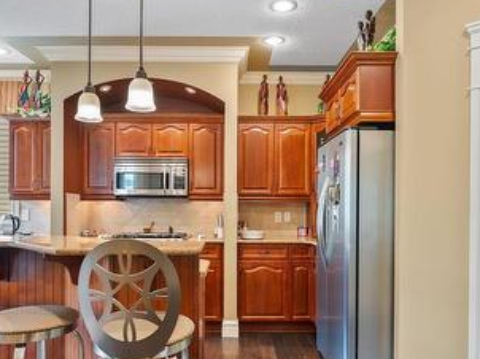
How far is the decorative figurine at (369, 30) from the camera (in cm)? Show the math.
Edges: (369, 9), (369, 47)
Real size ≈ 27.5 cm
Apparent size = 47 - 9 = 38 px
Focal length ≈ 440 px
Distance from the camera = focal length × real size / apparent size = 440 × 27.5 / 38 = 318.4 cm
